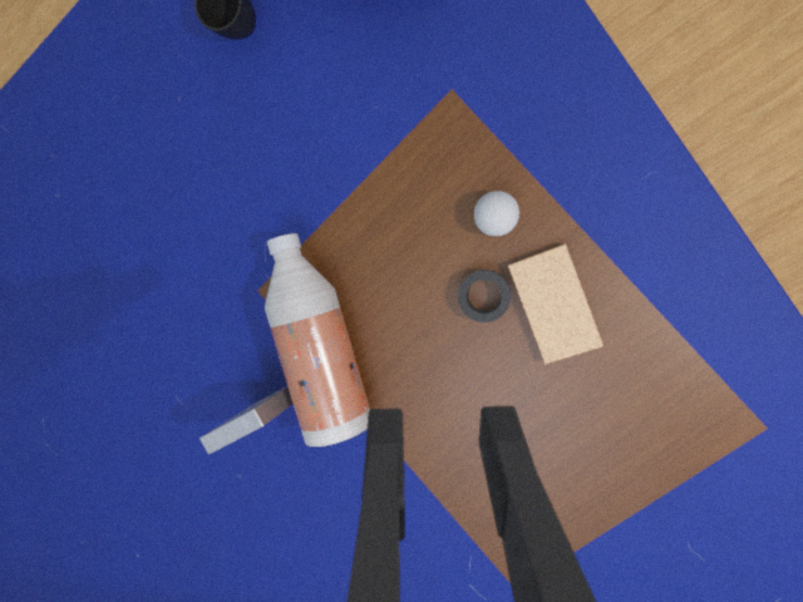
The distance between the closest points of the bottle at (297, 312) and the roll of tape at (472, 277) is 0.113 metres.
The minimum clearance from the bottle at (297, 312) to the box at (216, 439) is 0.007 metres.
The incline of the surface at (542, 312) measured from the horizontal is 0 degrees.
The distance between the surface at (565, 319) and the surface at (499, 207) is 0.118 metres.
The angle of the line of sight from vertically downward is 15 degrees.
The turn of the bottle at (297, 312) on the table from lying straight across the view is 74 degrees.
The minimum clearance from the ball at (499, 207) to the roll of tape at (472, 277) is 0.032 metres.
